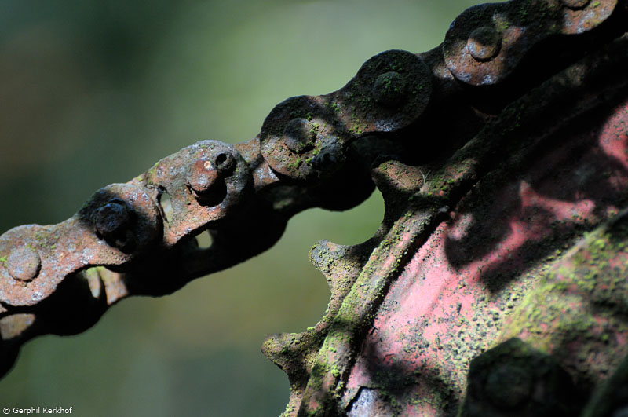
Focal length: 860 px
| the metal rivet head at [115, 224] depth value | 18.2 cm |
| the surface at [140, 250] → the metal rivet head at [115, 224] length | 0.8 cm |
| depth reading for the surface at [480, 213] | 17.6 cm |
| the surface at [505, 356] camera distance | 14.8 cm |
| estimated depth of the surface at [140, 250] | 18.5 cm |
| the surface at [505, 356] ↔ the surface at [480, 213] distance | 3.7 cm |
